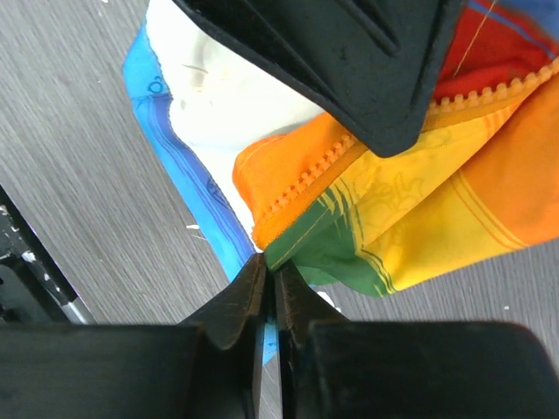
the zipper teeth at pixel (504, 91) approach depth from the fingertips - 11mm.
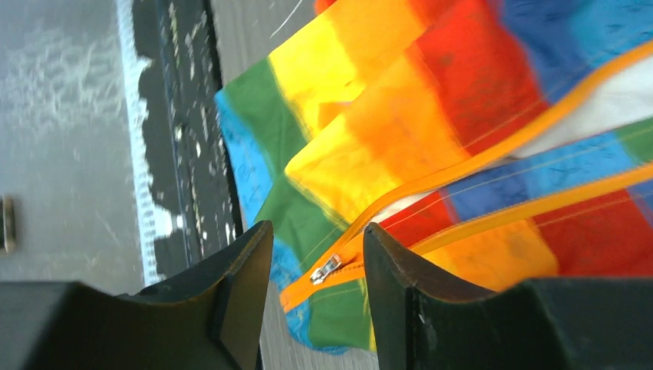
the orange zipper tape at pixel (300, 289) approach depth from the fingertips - 26mm.
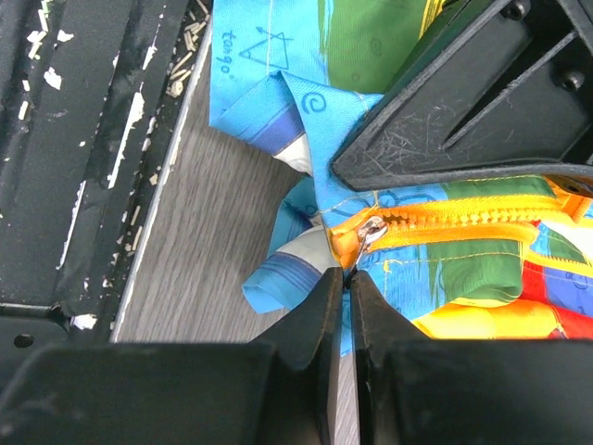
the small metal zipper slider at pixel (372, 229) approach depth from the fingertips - 8mm.
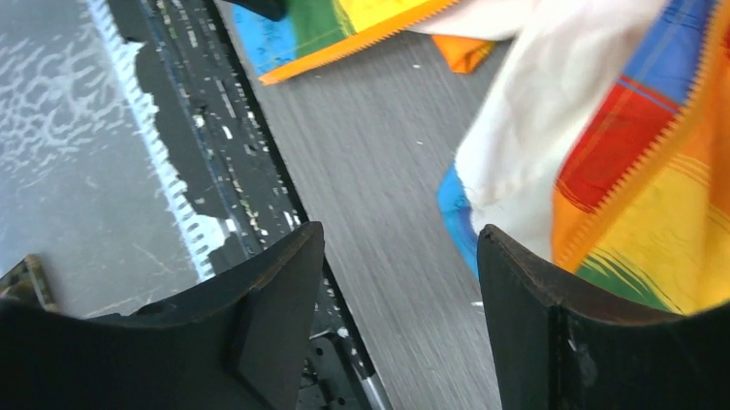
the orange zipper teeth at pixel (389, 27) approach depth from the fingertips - 139mm.
